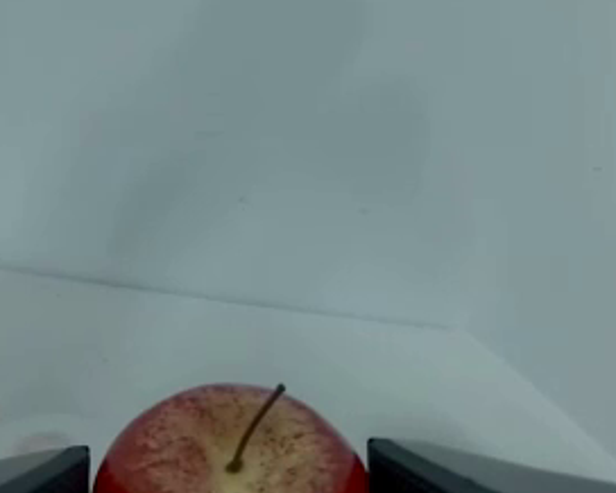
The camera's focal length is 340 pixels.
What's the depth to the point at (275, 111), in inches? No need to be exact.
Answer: The point at (275, 111) has a depth from the camera of 19 inches.
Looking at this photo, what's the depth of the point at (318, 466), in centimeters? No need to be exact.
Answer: In this image, the depth of the point at (318, 466) is roughly 8 centimeters.
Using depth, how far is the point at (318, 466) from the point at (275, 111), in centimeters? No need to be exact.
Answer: Measured in 3D, the distance from the point at (318, 466) to the point at (275, 111) is 47 centimeters.
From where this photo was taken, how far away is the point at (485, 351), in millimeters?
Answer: The camera sees the point at (485, 351) at a depth of 478 millimeters.
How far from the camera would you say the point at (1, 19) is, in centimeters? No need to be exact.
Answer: The point at (1, 19) has a depth from the camera of 37 centimeters.
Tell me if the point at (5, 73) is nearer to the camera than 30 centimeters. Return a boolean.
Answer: false
